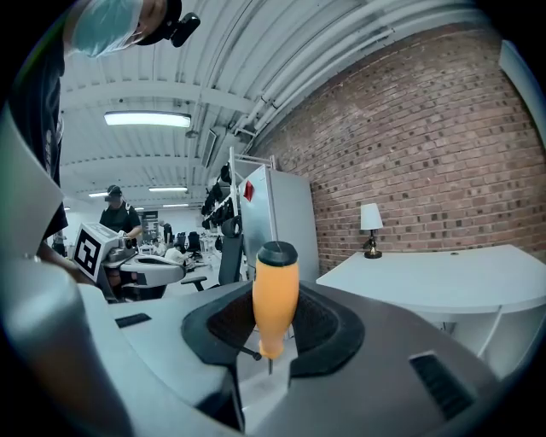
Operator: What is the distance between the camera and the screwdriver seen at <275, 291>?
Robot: 0.07 metres.
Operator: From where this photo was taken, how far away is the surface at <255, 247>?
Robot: 1.14 metres.
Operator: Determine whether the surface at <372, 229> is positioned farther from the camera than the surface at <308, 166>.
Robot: No.
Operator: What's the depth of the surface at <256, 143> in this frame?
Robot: 2.23 metres.
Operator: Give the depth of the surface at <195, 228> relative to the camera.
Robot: 4.88 metres.
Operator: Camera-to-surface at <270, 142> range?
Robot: 1.90 metres.
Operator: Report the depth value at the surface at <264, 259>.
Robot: 0.07 metres.
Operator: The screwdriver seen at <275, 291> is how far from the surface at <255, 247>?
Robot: 1.10 metres.
